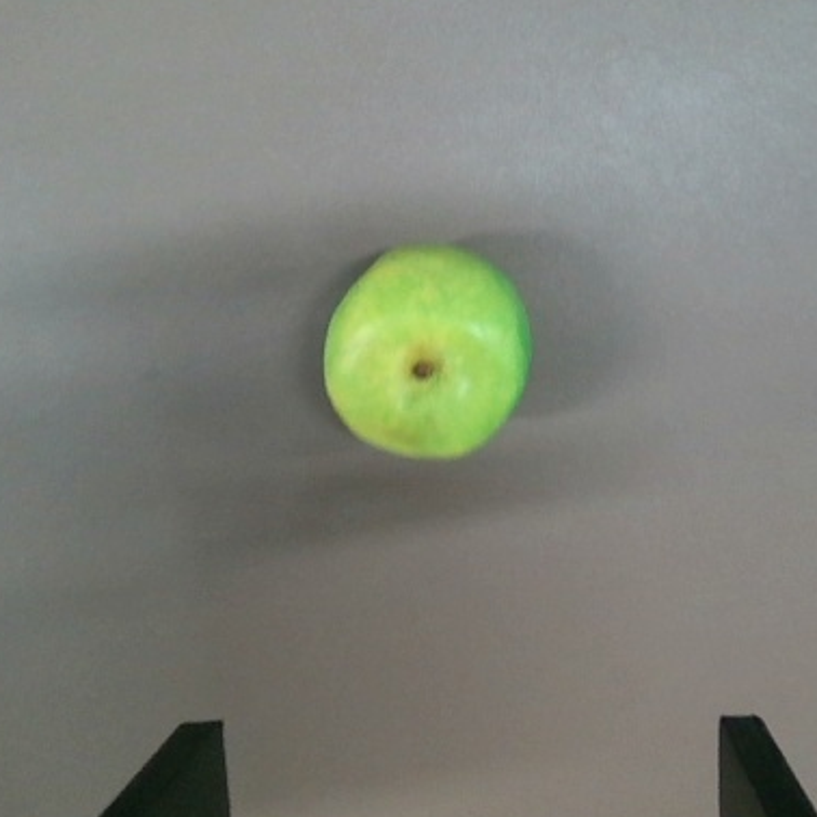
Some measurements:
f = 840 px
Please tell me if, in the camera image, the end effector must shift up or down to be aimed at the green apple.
up
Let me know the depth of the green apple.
29 centimeters
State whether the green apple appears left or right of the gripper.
left
